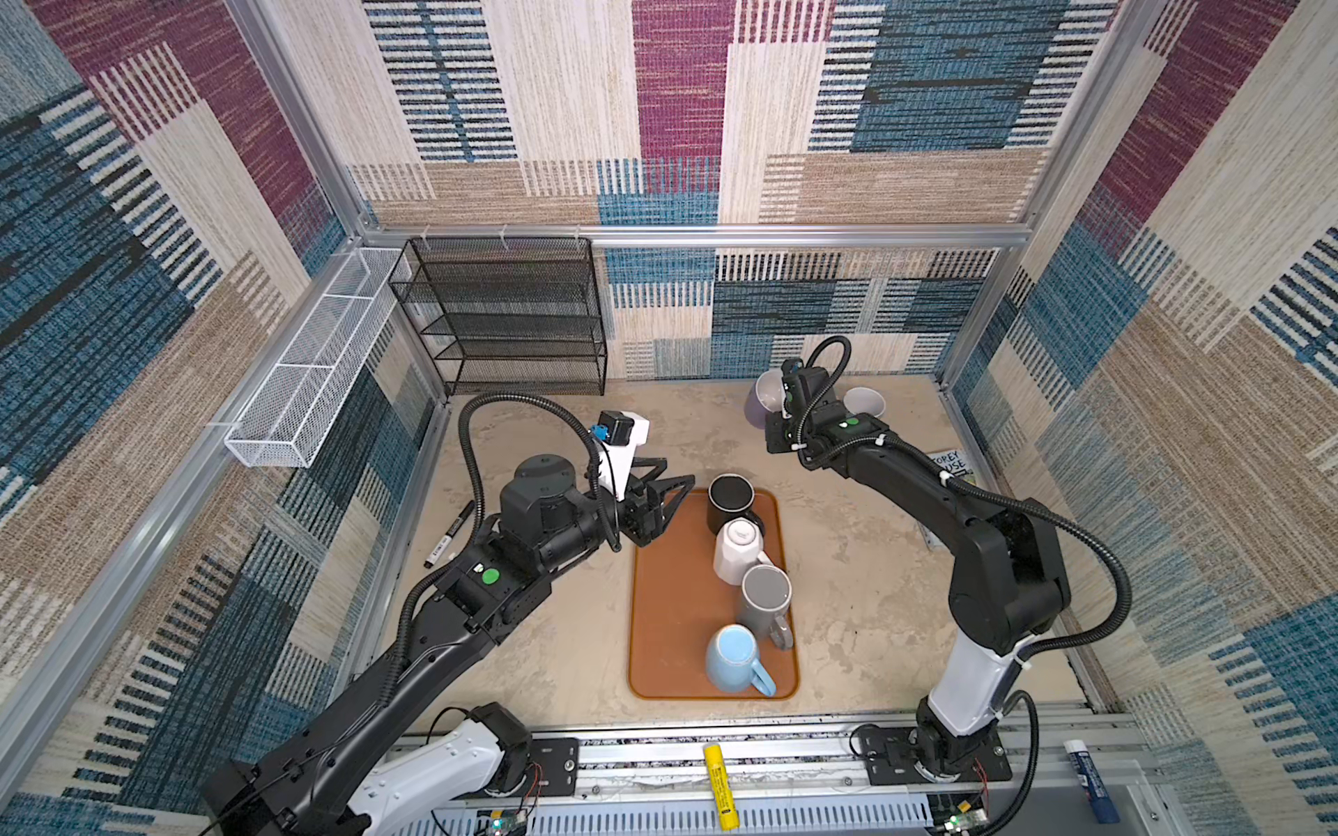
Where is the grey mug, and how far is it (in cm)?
(766, 590), 79.3 cm
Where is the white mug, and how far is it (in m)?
(739, 541), 0.848 m
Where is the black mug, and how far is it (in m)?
(730, 494), 0.922 m
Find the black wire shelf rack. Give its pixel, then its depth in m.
(476, 304), 1.106 m
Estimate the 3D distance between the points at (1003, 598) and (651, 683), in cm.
52.6
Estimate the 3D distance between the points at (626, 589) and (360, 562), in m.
0.484
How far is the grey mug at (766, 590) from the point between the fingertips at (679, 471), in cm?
26.7
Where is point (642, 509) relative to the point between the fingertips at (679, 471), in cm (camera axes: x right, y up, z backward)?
-3.9, -3.3, 9.4
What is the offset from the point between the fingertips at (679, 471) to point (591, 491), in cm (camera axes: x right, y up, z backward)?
-9.4, -1.4, 9.3
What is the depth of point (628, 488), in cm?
58.0
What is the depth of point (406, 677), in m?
0.436
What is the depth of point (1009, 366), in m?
1.047
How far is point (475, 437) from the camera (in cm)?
113.7
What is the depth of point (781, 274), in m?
1.071
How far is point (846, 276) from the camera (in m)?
1.072
